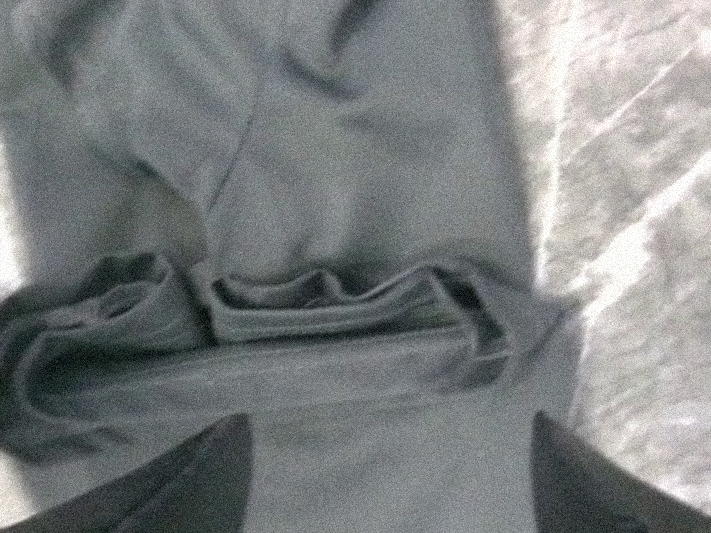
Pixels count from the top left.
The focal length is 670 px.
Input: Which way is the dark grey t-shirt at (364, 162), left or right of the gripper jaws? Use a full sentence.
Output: Aligning the TCP with the dark grey t-shirt at (364, 162) requires a shift to the left.
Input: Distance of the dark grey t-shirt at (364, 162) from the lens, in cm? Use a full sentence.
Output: In camera coordinates, the dark grey t-shirt at (364, 162) has a depth of 23.1cm.
